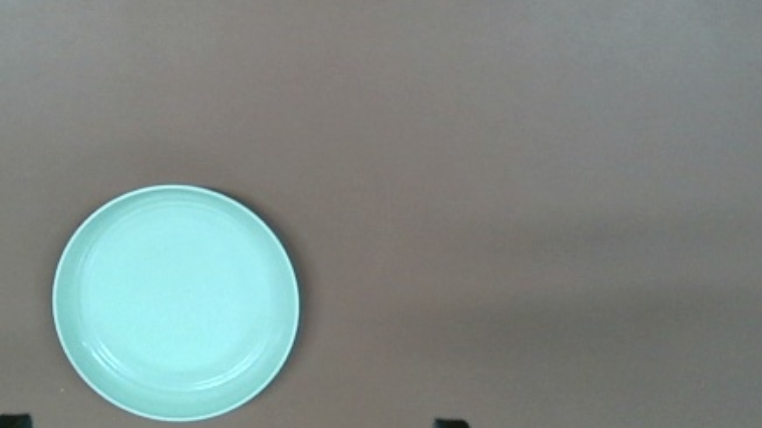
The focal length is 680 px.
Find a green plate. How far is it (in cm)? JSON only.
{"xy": [175, 301], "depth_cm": 56.6}
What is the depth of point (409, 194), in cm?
55.5
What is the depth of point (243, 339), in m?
0.570
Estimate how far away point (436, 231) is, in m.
0.560
